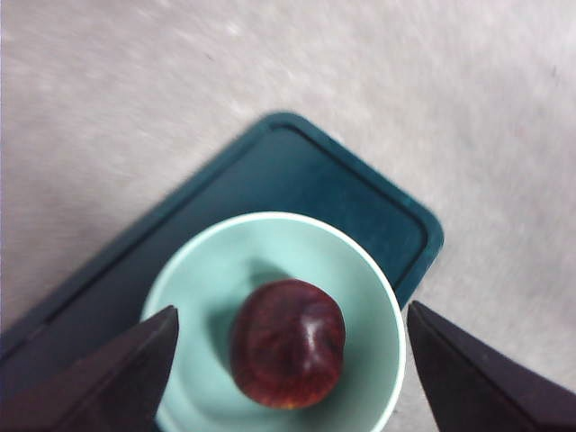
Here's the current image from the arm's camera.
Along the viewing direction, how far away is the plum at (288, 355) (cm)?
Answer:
Roughly 18.9 cm.
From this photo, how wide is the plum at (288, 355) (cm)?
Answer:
Roughly 5.6 cm.
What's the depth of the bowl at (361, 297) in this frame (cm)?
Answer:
Roughly 22.3 cm.
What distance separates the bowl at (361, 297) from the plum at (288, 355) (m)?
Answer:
Roughly 0.056 m.
